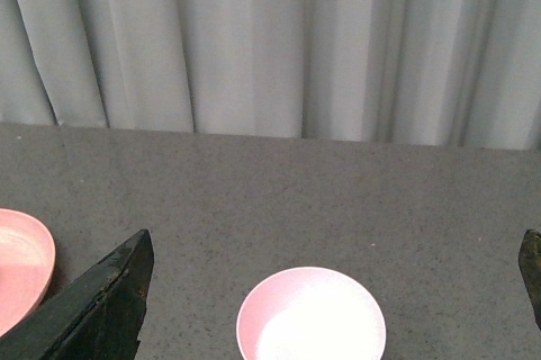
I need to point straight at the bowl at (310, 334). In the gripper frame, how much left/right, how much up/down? 1 centimeter to the right, then 29 centimeters down
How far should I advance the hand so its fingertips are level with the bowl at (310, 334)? 19 centimeters
